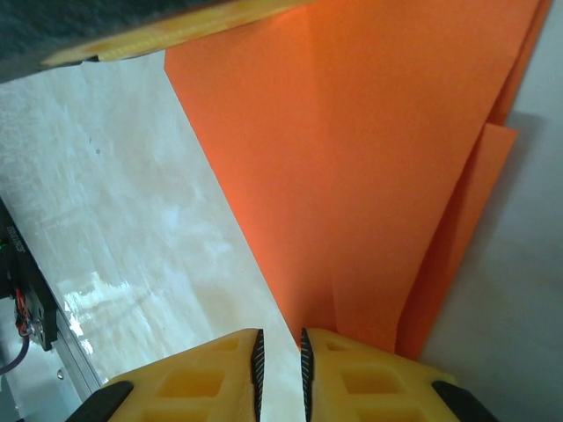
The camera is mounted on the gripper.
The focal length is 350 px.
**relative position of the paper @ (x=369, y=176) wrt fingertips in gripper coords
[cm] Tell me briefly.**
It needs 1.8 centimeters to the right, 4.7 centimeters up and 0.2 centimeters forward.

